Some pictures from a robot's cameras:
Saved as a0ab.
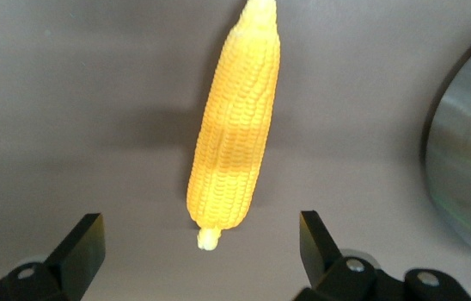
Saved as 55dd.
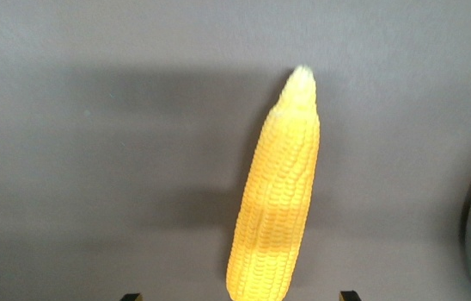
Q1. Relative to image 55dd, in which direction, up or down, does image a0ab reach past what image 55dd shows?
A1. down

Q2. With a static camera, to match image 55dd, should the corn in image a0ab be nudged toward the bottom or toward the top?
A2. toward the bottom

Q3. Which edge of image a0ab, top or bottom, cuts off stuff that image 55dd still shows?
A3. top

